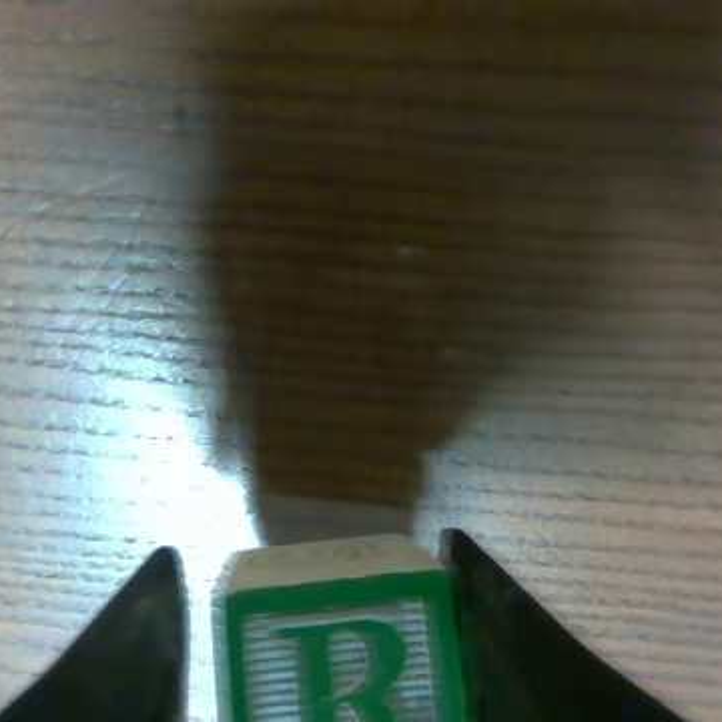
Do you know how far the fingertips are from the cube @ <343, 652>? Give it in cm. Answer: 1.7
